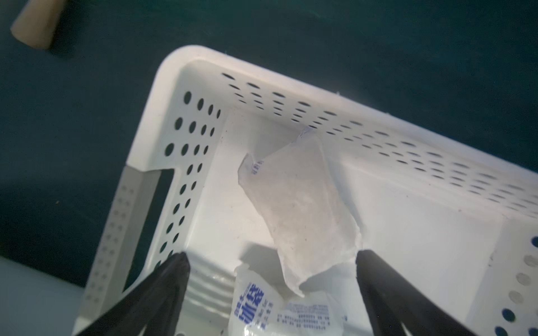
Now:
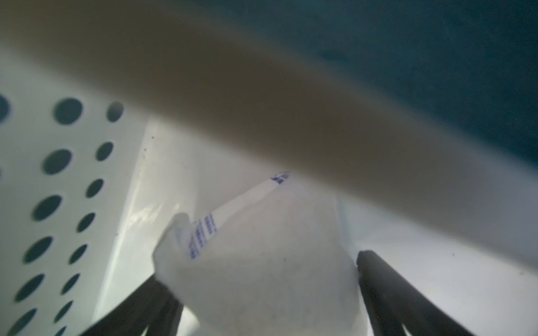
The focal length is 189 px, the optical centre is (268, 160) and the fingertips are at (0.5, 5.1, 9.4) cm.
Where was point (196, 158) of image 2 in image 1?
[252, 137]
